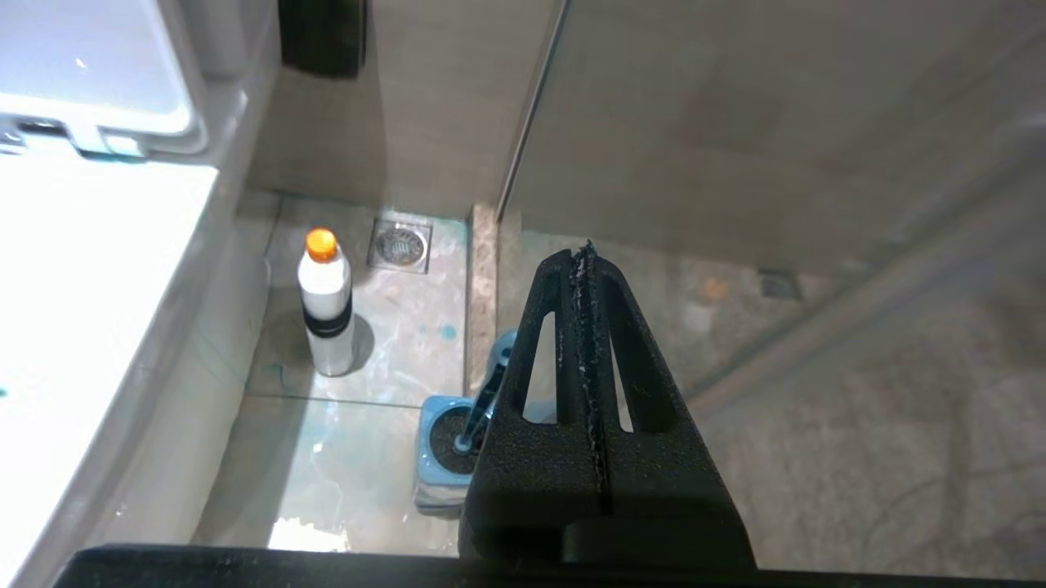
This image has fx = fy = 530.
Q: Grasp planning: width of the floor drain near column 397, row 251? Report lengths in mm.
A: 94 millimetres
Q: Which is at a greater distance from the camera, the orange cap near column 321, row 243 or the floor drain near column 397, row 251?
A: The floor drain
